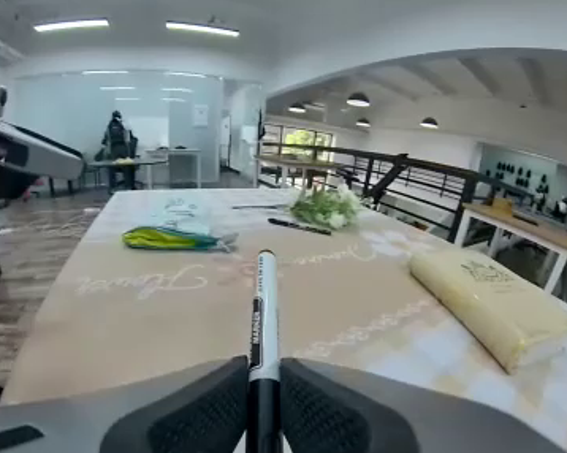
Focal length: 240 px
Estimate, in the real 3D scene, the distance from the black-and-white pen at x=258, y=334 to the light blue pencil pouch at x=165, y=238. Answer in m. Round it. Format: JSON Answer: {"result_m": 0.3}
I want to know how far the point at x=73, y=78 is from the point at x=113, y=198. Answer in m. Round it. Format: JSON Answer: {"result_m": 5.3}
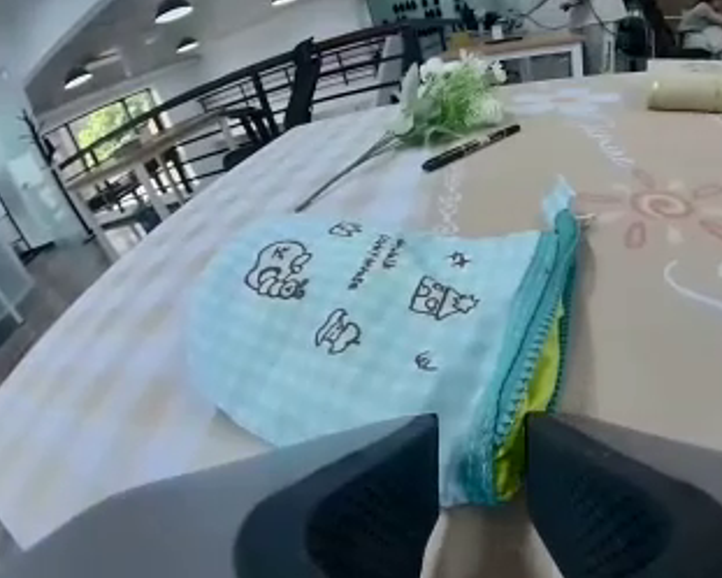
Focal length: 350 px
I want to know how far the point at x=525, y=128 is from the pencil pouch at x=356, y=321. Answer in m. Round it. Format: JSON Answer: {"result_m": 0.3}
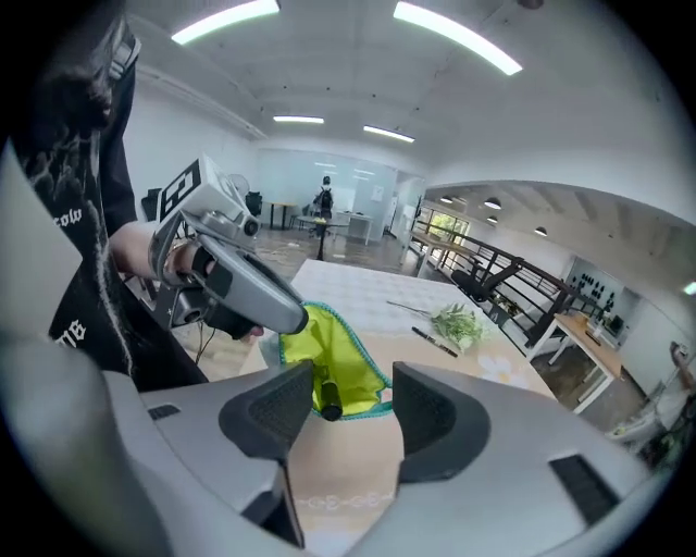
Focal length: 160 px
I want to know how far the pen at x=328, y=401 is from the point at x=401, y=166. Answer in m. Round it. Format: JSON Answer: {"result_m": 5.9}
